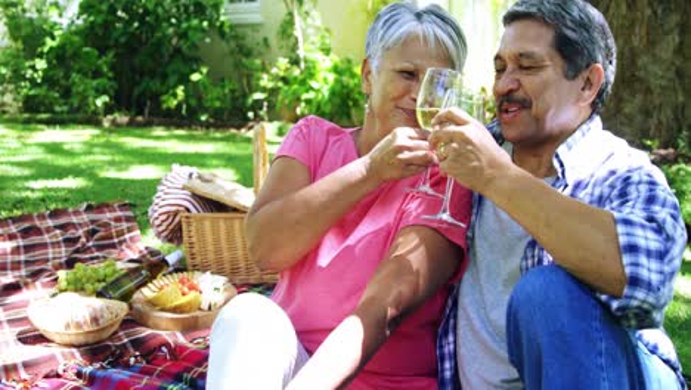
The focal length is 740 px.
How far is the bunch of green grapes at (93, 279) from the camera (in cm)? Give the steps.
Edges: (57, 278), (122, 271)
True span: about 33.1 cm
Span in pixels = sqrt((122 - 57)^2 + (278 - 271)^2) = 65 px
Distance from the camera = focal length * true span / span in pixels = 740 * 33.1 / 65 = 376.8 cm
